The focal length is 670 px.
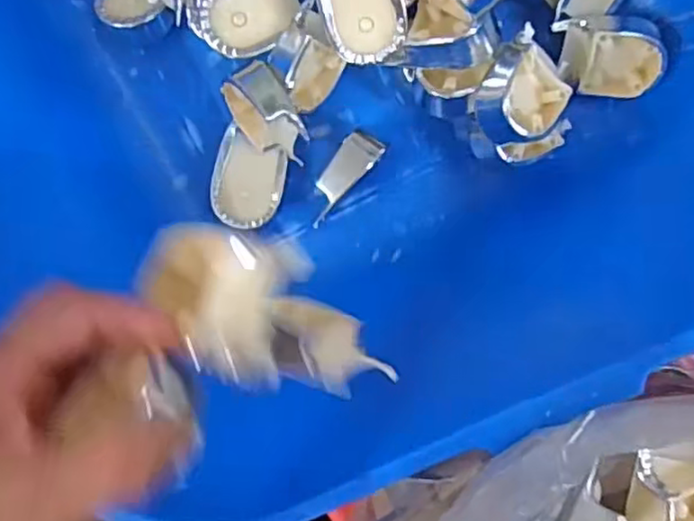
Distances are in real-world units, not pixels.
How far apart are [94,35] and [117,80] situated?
0.114 ft

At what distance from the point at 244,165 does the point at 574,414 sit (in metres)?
0.26

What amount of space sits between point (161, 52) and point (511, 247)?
0.920 ft

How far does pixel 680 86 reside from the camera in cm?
42.1

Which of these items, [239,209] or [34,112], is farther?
[239,209]

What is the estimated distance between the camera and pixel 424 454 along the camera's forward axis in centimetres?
34.7

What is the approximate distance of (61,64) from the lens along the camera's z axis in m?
0.44

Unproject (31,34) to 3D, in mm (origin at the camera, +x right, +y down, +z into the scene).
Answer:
(-208, -150, 425)

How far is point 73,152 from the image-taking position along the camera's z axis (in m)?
0.43

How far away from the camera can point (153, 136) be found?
1.531 ft

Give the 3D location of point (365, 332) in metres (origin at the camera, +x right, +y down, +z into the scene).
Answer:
(0.011, 0.040, 0.398)

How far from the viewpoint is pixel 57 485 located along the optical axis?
0.20m

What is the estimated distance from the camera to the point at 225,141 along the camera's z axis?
0.46 meters

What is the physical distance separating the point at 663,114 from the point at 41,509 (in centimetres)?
40.5

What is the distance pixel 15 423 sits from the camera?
211 mm

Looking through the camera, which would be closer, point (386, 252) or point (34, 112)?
point (34, 112)

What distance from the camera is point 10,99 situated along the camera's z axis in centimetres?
40.8

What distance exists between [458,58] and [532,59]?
4.4cm

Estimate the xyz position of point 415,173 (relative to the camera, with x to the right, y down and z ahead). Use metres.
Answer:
(0.049, -0.064, 0.478)

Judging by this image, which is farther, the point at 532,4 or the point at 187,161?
the point at 187,161

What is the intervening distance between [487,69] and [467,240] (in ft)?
0.40
